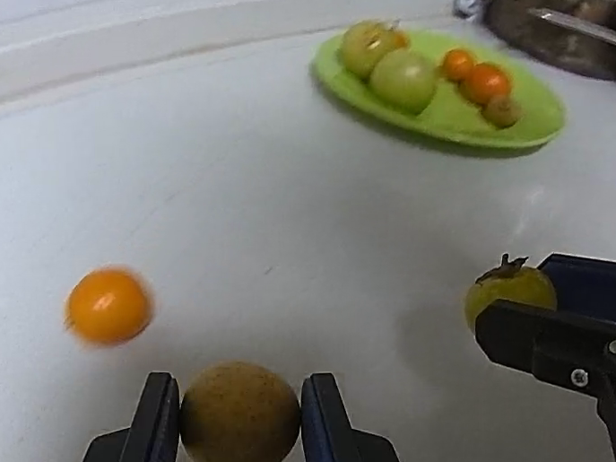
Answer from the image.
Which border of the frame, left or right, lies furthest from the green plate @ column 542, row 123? left
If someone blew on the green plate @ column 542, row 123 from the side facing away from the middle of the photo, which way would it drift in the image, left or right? left
